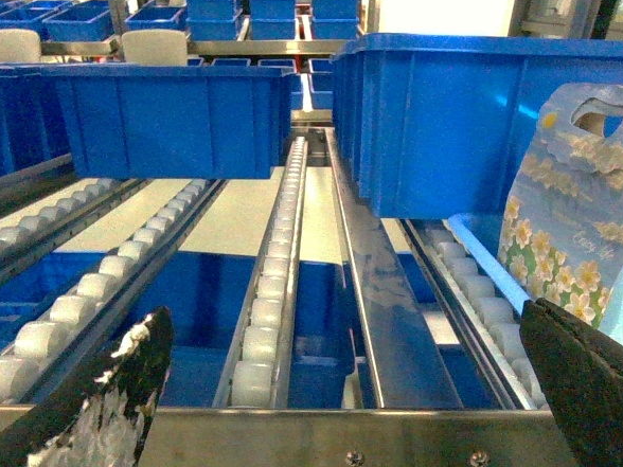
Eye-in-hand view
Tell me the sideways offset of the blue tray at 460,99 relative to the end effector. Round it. That's 5 in right.
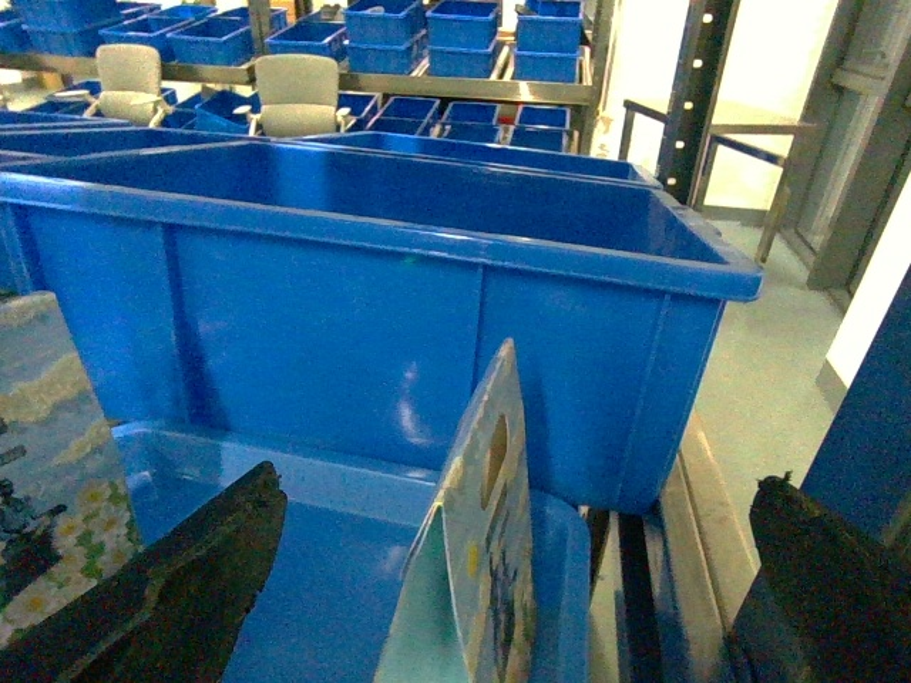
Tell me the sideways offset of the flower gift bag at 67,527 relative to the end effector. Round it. That's 8 in left.
